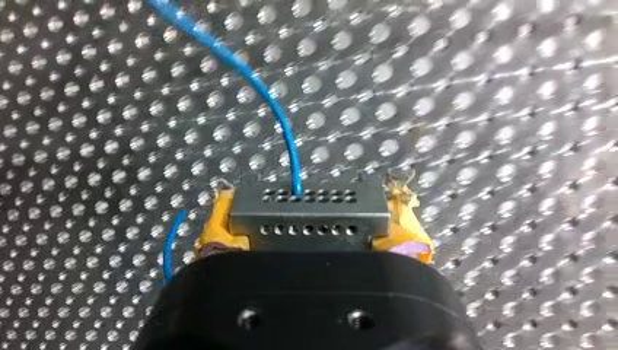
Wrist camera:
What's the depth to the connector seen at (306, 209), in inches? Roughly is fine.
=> 5
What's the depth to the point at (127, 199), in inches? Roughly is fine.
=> 12
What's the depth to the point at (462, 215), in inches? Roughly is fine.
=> 10
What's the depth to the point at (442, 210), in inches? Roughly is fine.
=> 10
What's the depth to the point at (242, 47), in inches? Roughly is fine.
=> 10
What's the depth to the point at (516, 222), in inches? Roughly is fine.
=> 9
